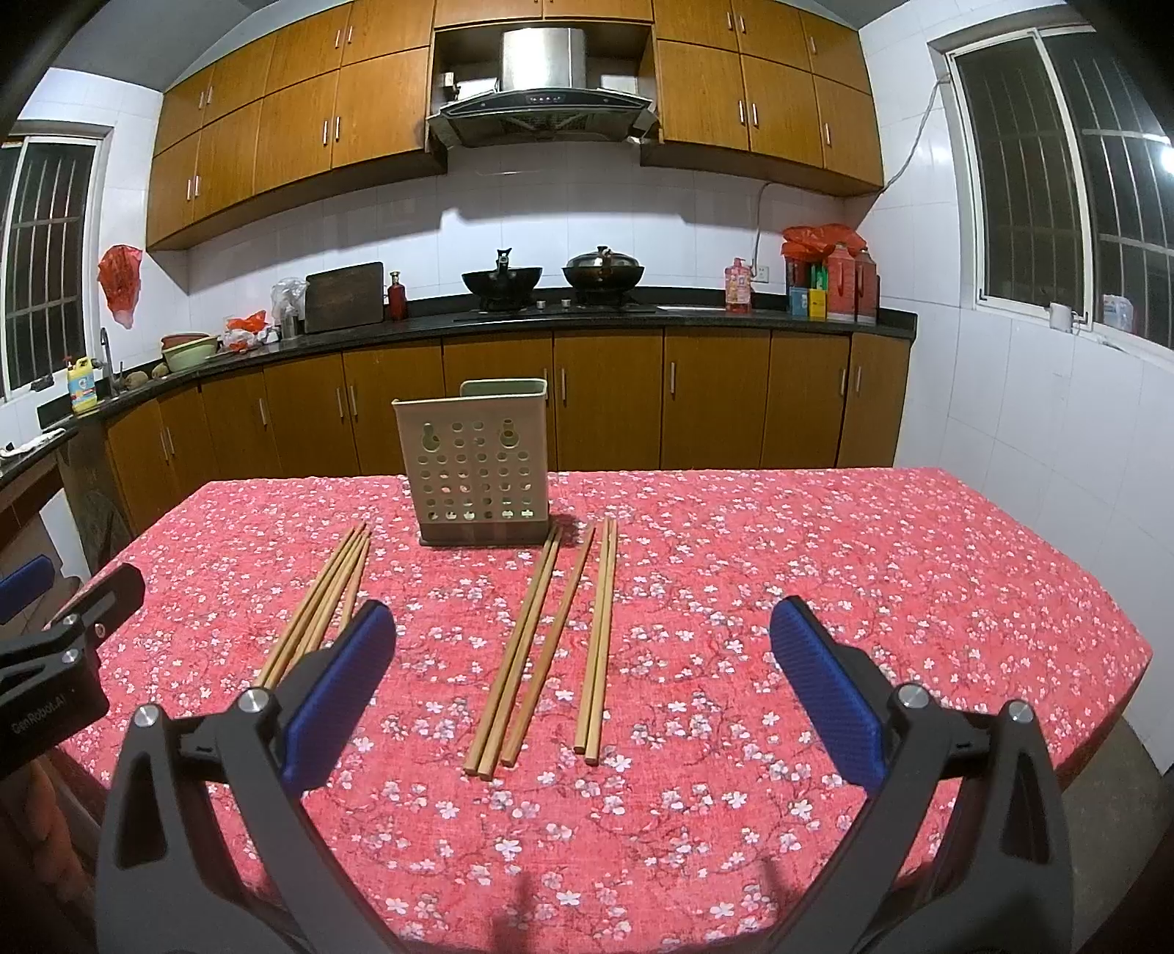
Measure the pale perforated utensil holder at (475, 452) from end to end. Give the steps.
Real span ≈ 15.4 cm
Opposite edges: (469, 381), (472, 543)
Span in the image = √((472 − 469)² + (543 − 381)²) = 162 px
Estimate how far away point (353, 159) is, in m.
1.251
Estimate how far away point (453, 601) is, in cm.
33.3
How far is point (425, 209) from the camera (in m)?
1.683
